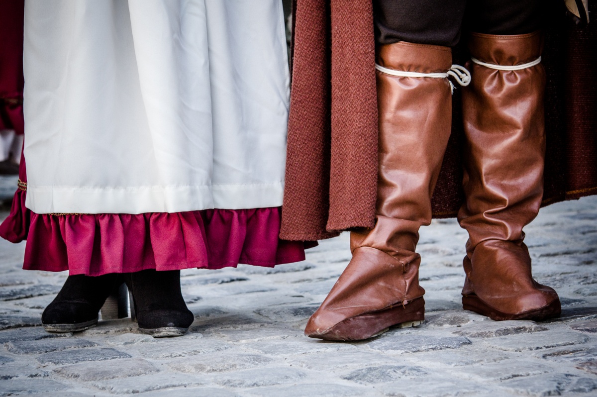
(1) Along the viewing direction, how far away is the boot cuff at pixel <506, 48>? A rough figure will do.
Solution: 148cm or so.
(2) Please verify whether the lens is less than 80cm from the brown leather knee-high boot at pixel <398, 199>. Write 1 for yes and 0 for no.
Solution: 0
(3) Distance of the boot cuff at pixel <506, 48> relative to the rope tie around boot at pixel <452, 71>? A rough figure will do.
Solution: Roughly 9cm in a straight line.
